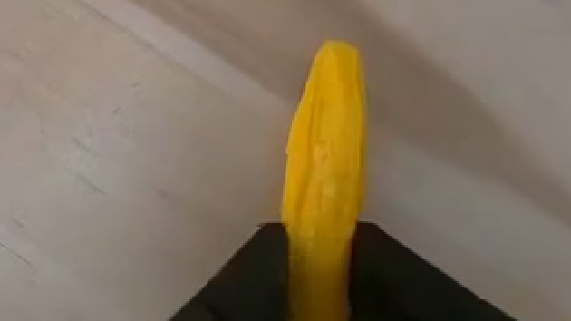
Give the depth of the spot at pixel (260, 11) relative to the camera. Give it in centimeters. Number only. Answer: 12.1
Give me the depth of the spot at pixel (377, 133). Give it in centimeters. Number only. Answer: 11.9
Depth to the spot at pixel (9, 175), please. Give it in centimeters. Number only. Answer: 11.5
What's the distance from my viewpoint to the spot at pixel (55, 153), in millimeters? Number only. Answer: 116
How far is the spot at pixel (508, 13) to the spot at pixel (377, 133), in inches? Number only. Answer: 1.5
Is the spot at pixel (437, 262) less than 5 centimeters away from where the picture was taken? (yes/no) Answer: No.
